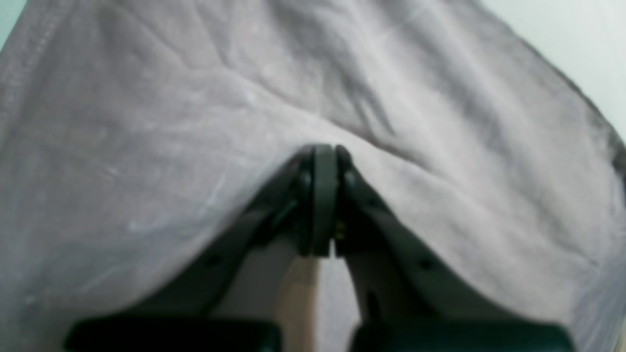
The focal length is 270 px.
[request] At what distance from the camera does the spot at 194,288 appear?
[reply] about 0.055 m
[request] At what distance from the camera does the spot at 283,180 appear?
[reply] about 0.097 m
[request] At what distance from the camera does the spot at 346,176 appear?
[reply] about 0.096 m
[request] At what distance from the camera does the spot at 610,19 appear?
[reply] about 0.166 m
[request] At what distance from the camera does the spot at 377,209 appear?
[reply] about 0.083 m
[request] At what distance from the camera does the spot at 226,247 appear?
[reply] about 0.068 m
